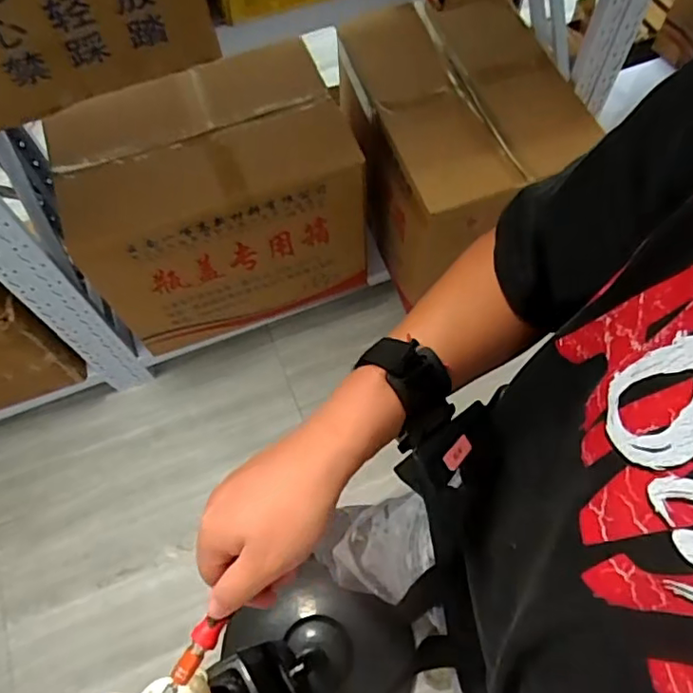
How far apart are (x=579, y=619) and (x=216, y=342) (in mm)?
1343

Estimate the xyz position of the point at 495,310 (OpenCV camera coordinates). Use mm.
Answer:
(97, -23, 376)

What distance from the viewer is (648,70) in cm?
183.6

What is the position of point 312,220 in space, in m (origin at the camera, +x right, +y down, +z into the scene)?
(-0.070, -0.263, 1.207)

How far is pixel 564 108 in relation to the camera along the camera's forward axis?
122.0cm

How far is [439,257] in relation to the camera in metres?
1.176

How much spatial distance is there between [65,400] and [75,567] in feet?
1.401

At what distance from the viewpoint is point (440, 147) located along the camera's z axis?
1165mm

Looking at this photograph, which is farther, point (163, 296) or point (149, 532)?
point (149, 532)

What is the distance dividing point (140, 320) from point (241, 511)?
104.4 cm

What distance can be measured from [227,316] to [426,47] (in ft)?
2.532

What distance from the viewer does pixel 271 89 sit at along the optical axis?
3.919ft

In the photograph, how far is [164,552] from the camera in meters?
1.388

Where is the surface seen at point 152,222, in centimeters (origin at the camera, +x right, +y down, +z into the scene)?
(-35.8, -22.9, 106.8)

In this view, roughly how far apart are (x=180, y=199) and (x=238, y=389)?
0.615 m

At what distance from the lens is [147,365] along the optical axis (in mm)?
1496

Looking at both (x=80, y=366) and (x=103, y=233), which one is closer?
(x=103, y=233)

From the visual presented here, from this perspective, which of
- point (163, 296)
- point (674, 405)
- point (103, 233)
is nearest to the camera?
point (674, 405)

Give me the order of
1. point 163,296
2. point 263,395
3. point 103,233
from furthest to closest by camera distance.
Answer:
point 263,395, point 163,296, point 103,233

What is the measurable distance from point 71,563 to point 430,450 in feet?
4.353

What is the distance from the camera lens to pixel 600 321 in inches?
11.76

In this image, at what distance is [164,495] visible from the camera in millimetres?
1448
